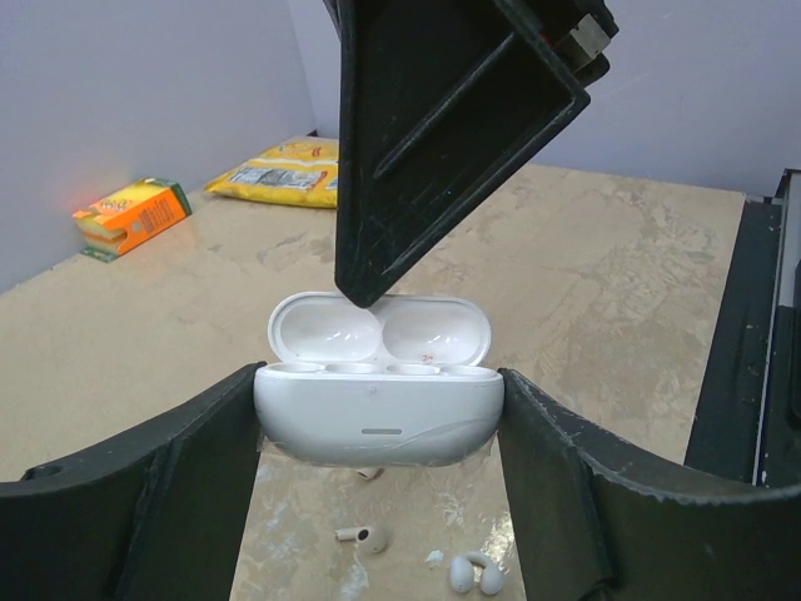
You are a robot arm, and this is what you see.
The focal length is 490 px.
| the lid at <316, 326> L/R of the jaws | left |
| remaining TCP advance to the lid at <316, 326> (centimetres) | 1.2 |
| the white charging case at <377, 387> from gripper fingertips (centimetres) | 2.7 |
